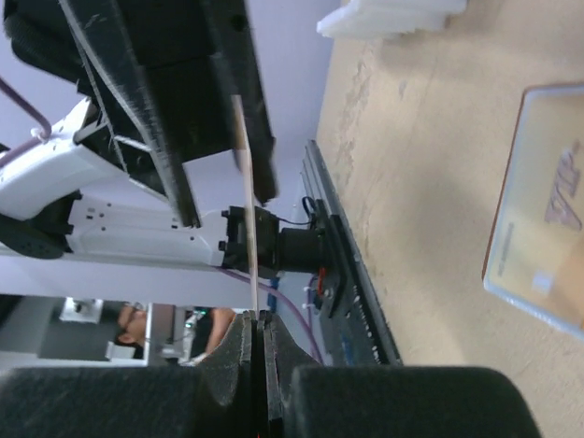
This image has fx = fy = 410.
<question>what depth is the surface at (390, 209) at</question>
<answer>Roughly 0.388 m.</answer>
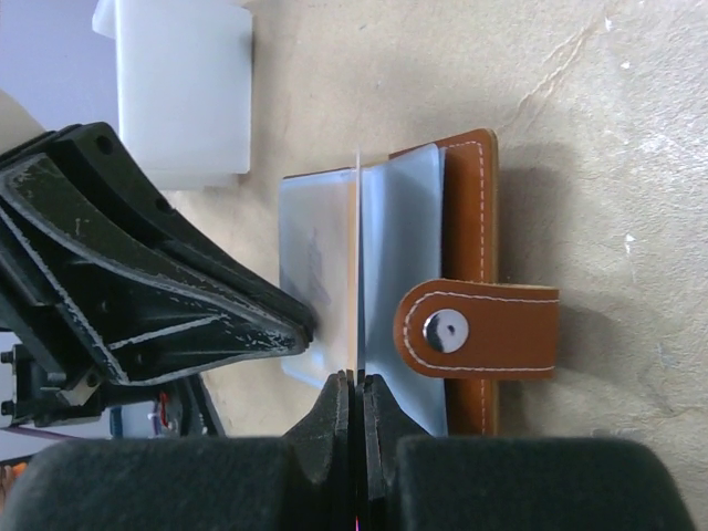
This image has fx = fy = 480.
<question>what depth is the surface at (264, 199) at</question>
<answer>Roughly 0.304 m.</answer>
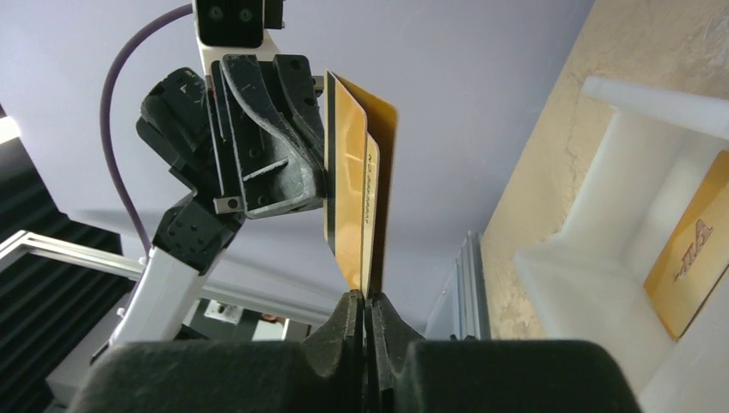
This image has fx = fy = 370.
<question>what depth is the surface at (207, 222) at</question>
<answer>Roughly 0.321 m.</answer>
